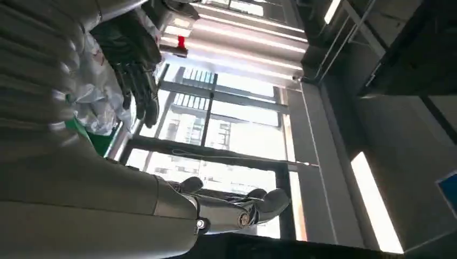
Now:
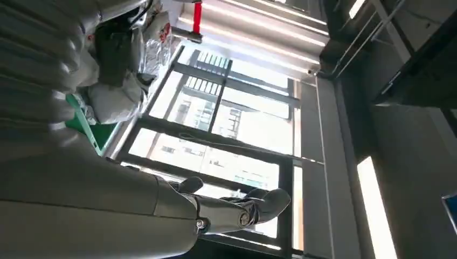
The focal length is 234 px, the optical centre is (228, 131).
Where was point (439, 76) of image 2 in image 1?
[416, 65]
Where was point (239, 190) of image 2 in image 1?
hidden
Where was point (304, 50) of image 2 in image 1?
[286, 58]
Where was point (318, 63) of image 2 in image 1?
[301, 69]
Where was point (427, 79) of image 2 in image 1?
[406, 68]
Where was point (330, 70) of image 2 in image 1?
[313, 75]
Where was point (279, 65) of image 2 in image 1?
[264, 74]
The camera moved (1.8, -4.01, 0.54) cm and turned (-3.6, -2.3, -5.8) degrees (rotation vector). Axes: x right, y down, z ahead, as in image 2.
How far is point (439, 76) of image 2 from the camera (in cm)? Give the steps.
In image 1: (416, 65)
Lens distortion: small
Corrected for the turn = (416, 65) rotated by (3.6, 2.3, 5.8) degrees = (442, 67)
Disparity in y = 67 - 76 = -9 px, too small to triangulate
Depth by eye ≈ 93.3 cm
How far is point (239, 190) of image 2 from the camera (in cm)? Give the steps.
In image 1: hidden, so can't triangulate
Depth by eye ≈ 267.5 cm
